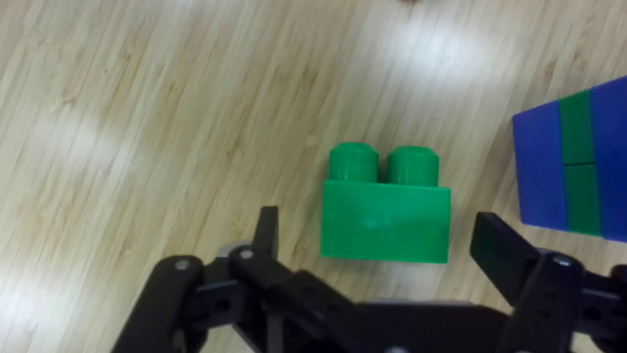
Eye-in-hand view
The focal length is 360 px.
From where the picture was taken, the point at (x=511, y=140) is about 21.1 cm away.
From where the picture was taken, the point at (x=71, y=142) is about 20.7 cm away.
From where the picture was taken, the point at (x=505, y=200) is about 21.1 cm away.
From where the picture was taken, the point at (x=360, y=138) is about 21.0 cm away.
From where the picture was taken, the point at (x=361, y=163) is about 17.8 cm away.
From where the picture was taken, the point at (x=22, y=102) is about 20.7 cm away.
